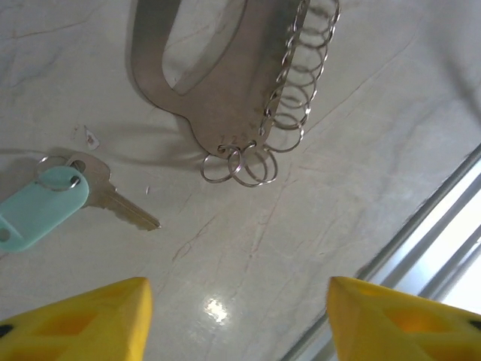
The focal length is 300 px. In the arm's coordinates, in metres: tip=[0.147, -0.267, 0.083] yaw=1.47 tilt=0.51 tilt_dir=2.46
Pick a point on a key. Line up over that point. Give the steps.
Key: pixel (99, 191)
Spot straight below the gripper: (200, 244)
Gap right in the image ≈ -0.048 m
Gap up in the image ≈ 0.029 m
Image right, in the arm's axes = (cos(yaw), sin(yaw)) = (cos(1.47), sin(1.47)) = (0.101, 0.995)
Image up, in the arm's axes = (-sin(yaw), cos(yaw)) = (-0.995, 0.101)
Move = gap right · image right + gap up · image up = -0.048 · (0.101, 0.995) + 0.029 · (-0.995, 0.101) = (-0.034, -0.045) m
Goal = tip + move = (0.147, -0.267) + (-0.034, -0.045) = (0.113, -0.312) m
Distance to move = √((-0.034)² + (-0.045)²) = 0.056 m
Lined up before moving (within 0.02 m)? 0.056 ≥ 0.02, so no
